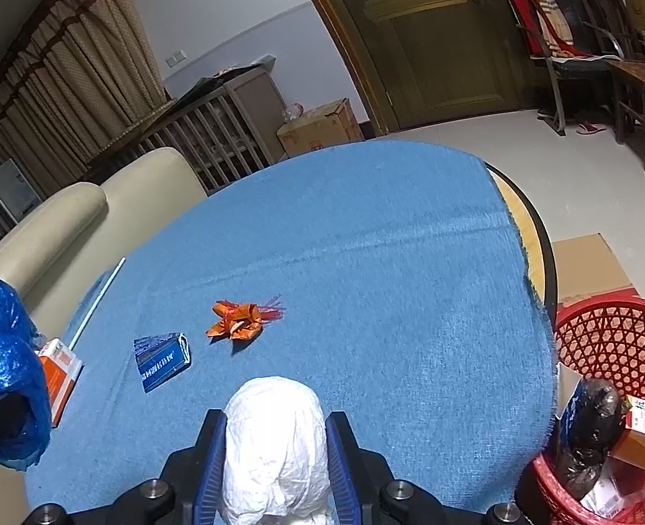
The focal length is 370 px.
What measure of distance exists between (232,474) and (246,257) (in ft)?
1.531

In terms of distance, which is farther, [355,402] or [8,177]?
[8,177]

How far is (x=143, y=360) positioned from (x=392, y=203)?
1.280 ft

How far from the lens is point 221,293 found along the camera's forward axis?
1.591 feet

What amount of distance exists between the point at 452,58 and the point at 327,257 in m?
2.469

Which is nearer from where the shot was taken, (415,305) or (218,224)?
(415,305)

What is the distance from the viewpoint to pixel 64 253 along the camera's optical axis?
70.3cm

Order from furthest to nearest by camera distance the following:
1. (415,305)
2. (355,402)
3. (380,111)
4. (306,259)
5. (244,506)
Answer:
1. (380,111)
2. (306,259)
3. (415,305)
4. (355,402)
5. (244,506)

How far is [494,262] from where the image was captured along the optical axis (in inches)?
13.28

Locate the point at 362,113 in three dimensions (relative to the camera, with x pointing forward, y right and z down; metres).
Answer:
(2.580, 0.324, -1.135)

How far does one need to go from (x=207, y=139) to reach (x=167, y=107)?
0.359 m

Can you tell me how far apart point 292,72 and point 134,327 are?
8.099 feet

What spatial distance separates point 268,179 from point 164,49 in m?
2.546

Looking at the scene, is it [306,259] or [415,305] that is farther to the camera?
[306,259]

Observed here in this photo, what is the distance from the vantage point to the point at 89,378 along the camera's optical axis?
1.498ft

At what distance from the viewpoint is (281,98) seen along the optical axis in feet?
8.404

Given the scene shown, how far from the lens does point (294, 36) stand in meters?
2.265

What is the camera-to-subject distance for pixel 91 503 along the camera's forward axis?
10.33 inches

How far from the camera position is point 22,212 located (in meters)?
2.910

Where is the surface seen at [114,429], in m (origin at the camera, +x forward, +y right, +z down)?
(0.348, -0.248, 0.195)

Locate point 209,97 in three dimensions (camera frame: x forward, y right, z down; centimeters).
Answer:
(199.2, -64.8, -103.8)

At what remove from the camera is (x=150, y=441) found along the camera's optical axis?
0.313 meters

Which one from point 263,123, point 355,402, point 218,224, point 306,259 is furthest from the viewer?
point 263,123
